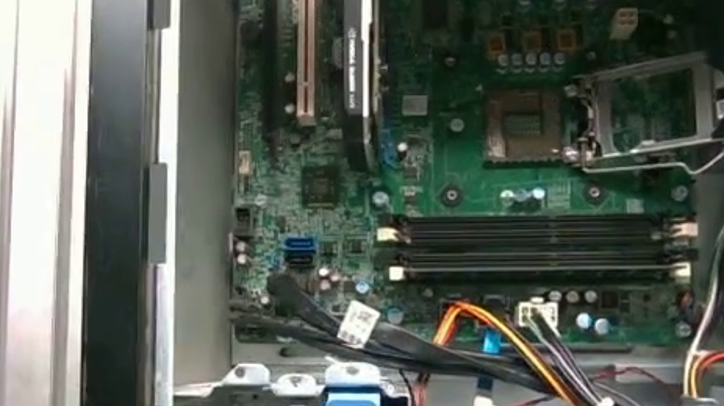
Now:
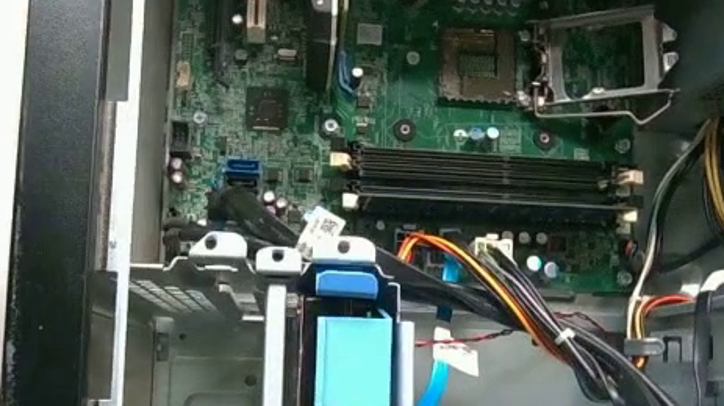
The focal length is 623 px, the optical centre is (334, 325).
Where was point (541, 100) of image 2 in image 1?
[589, 155]
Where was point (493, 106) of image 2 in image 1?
[540, 165]
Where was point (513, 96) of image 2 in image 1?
[560, 152]
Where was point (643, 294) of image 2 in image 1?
[701, 348]
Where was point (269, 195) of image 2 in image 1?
[324, 270]
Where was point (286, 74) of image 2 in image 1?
[337, 152]
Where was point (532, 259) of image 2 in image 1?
[582, 318]
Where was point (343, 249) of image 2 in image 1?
[352, 372]
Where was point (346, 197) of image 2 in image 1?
[393, 271]
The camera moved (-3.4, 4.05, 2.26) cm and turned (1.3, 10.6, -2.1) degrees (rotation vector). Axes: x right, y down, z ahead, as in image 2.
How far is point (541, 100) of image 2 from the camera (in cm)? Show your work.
In image 1: (589, 155)
Lens distortion: small
With the camera's turn undone = (589, 155) rotated by (-1.3, -10.6, 2.1) degrees = (467, 186)
Parallax in y = 186 - 100 = 86 px
Pixels from centre = 186 - 325 = -139 px
Depth = (focal length × move down - pixels from centre × move ahead) / parallax = (623 × 4.05 - (-139) × 2.26) / 86 = (2523.15 - (-314.14)) / 86 = 2837.29 / 86 = 33.0 cm
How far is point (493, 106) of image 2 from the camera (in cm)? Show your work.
In image 1: (540, 165)
Lens distortion: small
With the camera's turn undone = (540, 165) rotated by (-1.3, -10.6, 2.1) degrees = (423, 192)
Parallax in y = 192 - 106 = 86 px
Pixels from centre = 192 - 325 = -133 px
Depth = (focal length × move down - pixels from centre × move ahead) / parallax = (623 × 4.05 - (-133) × 2.26) / 86 = (2523.15 - (-300.58)) / 86 = 2823.73 / 86 = 32.8 cm
